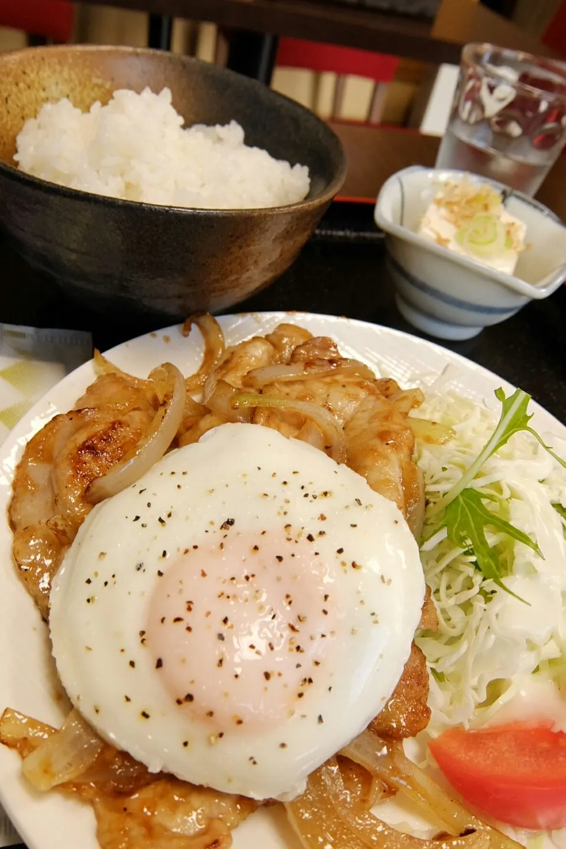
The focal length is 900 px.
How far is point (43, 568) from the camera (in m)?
0.253
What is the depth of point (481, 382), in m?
0.349
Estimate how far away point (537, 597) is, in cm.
28.2
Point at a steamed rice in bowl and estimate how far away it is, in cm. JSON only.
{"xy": [154, 156], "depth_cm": 32.1}
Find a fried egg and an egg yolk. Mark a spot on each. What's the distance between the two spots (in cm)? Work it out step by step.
Fried egg: at (239, 612), depth ≈ 23.3 cm
Egg yolk: at (243, 627), depth ≈ 23.2 cm
Difference across the image ≈ 0.4 cm
Depth difference = 23.3 - 23.2 = 0.1 cm
Total distance = √(difference across the image² + depth difference²) = √(0.4² + 0.1²) = 0.4 cm
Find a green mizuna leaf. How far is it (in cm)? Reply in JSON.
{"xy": [473, 532], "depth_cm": 28.2}
